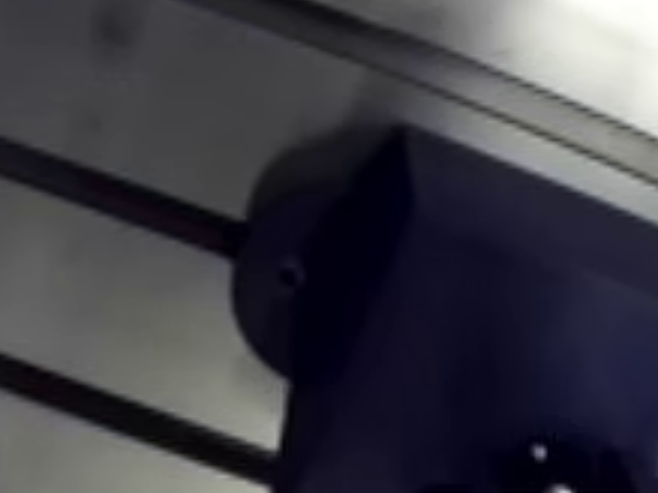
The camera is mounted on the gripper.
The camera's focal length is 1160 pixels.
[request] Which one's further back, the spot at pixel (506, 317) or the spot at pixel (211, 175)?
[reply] the spot at pixel (211, 175)
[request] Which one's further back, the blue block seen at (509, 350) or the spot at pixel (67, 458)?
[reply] the spot at pixel (67, 458)
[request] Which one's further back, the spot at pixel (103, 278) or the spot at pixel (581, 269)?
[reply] the spot at pixel (103, 278)
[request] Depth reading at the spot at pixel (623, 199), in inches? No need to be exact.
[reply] roughly 10 in
